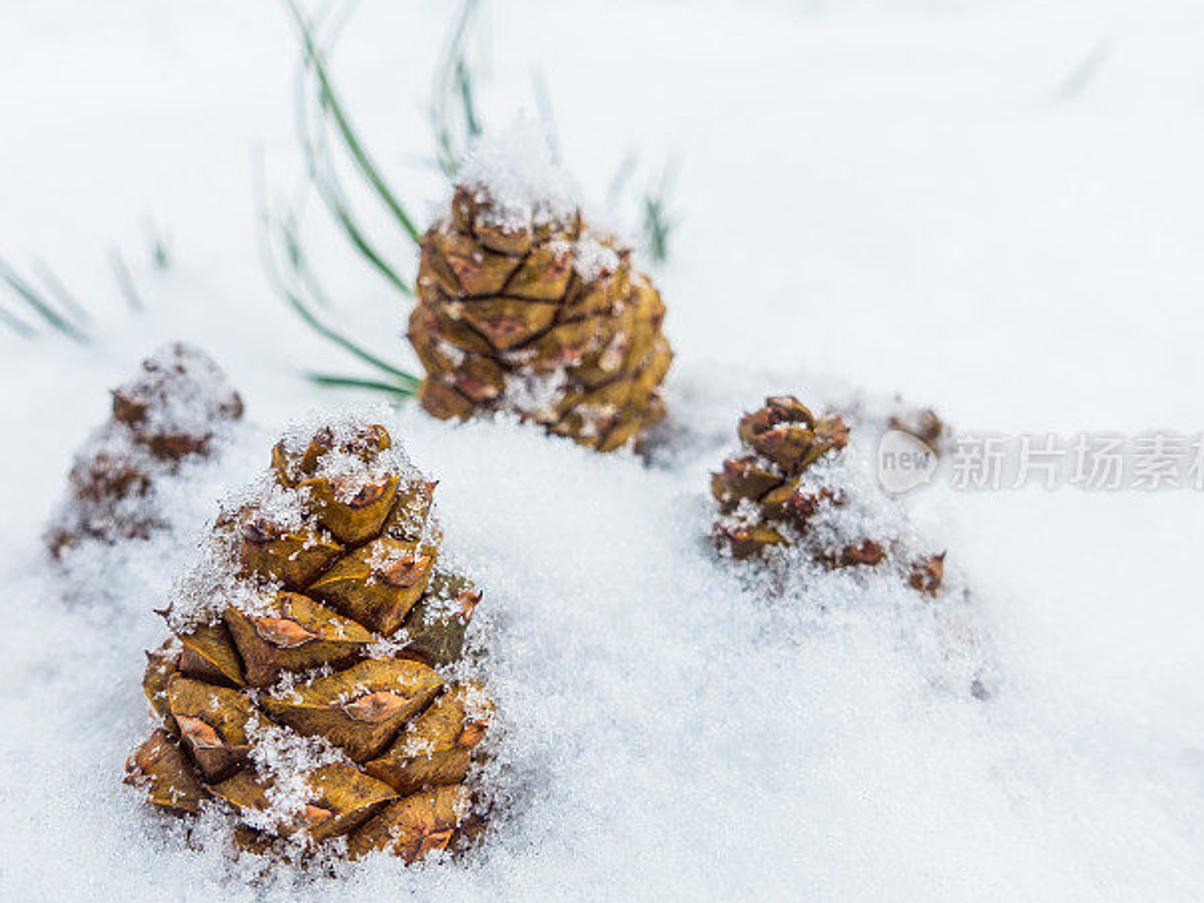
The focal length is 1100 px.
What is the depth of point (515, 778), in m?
0.183
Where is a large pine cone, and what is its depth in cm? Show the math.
Pixel: (321, 664)
Edge pixels: (309, 852), (337, 425)
Size in pixels = sqrt((337 - 309)^2 + (852 - 425)^2) = 428 px
True size ≈ 6.4 cm
Distance = focal length * true size / size in pixels = 1100 * 6.4 / 428 = 16.4 cm
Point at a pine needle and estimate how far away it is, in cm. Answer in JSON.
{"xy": [335, 102], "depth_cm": 26.2}
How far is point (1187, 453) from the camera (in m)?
0.265
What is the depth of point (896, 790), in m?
0.183
